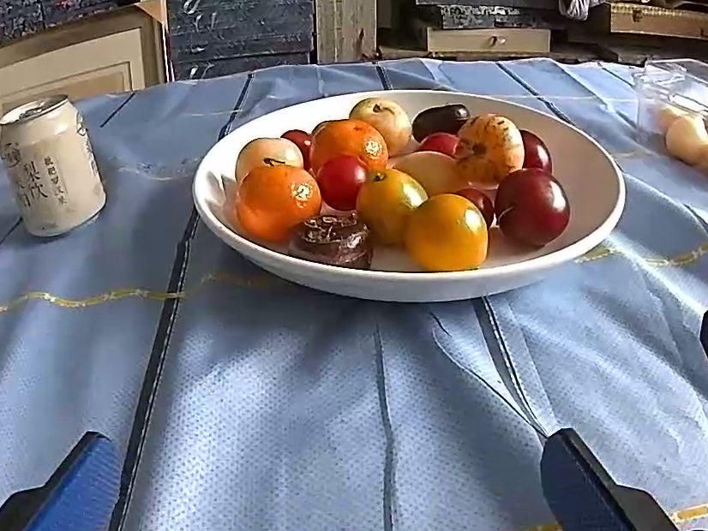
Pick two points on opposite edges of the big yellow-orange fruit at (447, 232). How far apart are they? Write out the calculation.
Actual size ≈ 3.9 cm
Edge pixels: (405, 232), (488, 232)
Apparent size = 488 − 405 = 83 px
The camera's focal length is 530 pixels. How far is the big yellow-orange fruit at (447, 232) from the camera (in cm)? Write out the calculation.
Depth = focal length × actual size / apparent size = 530 × 3.9 / 83 = 24.9 cm
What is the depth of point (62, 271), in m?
0.31
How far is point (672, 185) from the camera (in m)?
0.34
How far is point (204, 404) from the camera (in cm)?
21.1
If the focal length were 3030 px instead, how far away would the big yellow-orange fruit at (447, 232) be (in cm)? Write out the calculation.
Depth = focal length × actual size / apparent size = 3030 × 3.9 / 83 = 142.4 cm
